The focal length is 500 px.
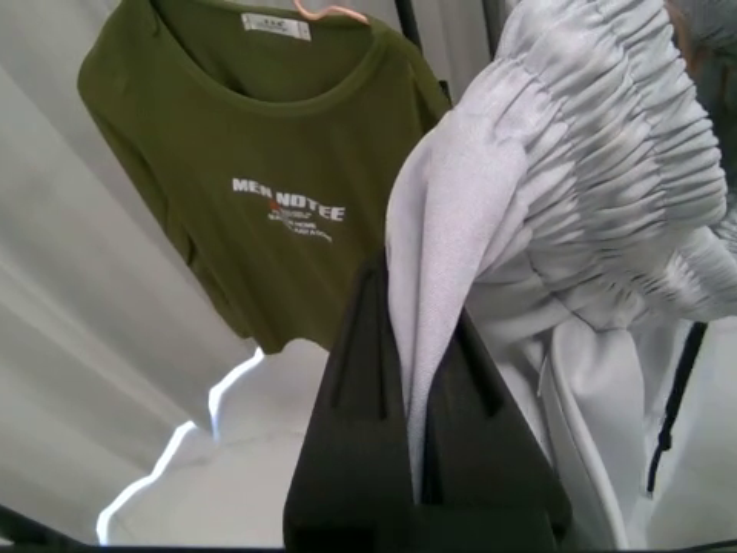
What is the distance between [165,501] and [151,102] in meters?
1.147

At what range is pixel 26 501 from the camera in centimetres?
108.1

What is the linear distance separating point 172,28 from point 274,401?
1.116 m

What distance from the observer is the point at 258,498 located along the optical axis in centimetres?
120.6

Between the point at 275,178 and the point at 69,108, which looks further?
the point at 69,108

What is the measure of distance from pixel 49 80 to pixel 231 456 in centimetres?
97.0

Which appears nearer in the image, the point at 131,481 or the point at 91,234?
the point at 91,234

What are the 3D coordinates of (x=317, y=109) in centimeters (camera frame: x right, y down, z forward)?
(-4.9, -15.7, 46.7)

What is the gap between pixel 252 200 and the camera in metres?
0.560

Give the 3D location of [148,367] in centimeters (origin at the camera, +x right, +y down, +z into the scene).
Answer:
(-54.3, 22.6, 120.5)

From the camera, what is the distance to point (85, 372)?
111.7 centimetres

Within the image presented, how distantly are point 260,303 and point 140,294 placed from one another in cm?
60.4

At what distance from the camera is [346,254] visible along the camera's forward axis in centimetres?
59.4

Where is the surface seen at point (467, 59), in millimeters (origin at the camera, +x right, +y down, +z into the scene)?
(359, -790, 1814)

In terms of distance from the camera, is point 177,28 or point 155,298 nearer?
point 177,28

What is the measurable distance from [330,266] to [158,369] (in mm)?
822

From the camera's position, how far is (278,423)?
4.398ft

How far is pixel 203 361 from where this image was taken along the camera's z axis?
4.493 feet

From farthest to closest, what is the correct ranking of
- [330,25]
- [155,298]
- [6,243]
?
[155,298], [6,243], [330,25]

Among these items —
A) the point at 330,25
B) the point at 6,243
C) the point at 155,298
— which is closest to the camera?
the point at 330,25

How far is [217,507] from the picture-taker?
4.018 ft

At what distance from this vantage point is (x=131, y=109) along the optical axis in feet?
1.609

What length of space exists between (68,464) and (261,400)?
0.495 m
